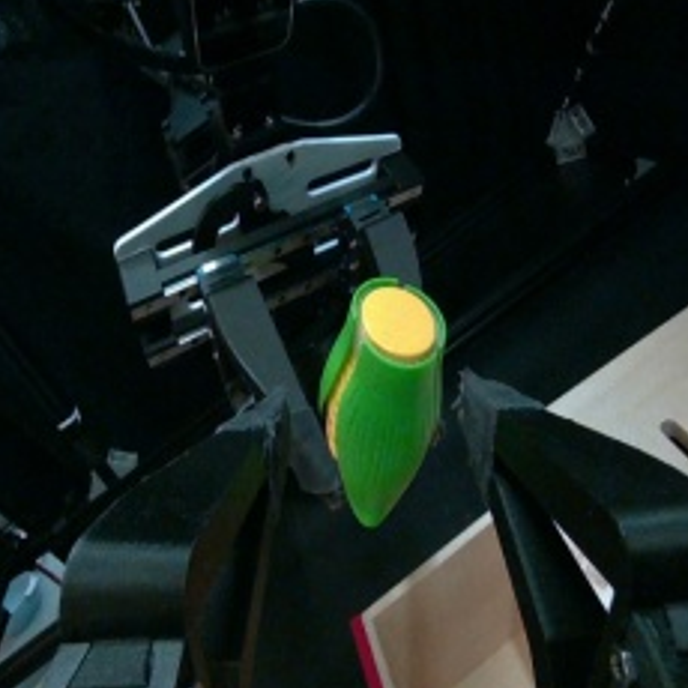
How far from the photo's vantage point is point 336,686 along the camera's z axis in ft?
1.09

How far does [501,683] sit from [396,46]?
51.0 cm

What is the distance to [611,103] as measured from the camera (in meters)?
0.55

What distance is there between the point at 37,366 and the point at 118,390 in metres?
0.10

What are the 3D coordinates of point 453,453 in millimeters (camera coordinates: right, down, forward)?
(96, 72, 413)

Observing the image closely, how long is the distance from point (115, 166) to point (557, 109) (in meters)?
0.57

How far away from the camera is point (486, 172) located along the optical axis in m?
0.64

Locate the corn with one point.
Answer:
(378,399)

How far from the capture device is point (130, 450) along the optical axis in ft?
2.22

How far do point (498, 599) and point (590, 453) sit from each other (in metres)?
0.20

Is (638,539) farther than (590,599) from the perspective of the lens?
No

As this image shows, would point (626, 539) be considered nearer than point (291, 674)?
Yes

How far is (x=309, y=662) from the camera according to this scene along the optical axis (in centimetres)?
35.3

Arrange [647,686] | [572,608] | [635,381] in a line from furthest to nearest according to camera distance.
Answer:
[635,381] → [572,608] → [647,686]

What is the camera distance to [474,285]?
1.830 feet

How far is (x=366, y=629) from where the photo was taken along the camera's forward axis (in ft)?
0.78

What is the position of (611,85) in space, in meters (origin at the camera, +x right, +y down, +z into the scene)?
(0.315, -0.228, 0.543)

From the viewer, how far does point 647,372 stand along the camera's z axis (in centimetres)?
24.2
